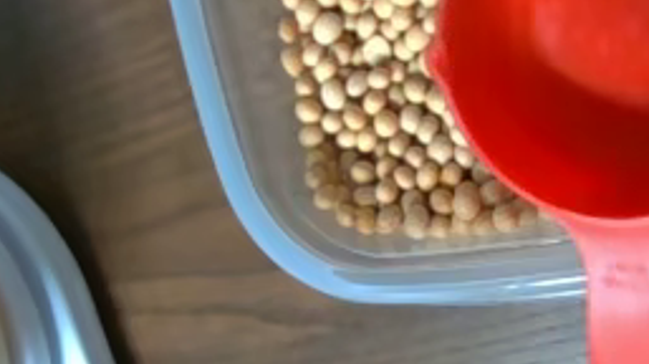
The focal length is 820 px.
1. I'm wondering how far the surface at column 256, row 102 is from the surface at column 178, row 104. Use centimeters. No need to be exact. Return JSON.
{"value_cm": 10}
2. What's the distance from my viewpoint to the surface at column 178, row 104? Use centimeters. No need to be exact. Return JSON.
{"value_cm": 30}
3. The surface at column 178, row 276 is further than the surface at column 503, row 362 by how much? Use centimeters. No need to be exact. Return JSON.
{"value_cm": 7}
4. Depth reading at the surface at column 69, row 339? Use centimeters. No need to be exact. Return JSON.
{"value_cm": 32}
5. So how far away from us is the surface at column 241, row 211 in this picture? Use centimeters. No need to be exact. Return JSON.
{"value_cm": 20}
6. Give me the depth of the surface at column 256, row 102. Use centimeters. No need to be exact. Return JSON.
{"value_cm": 21}
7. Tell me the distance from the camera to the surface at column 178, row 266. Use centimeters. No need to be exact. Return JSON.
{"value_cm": 32}
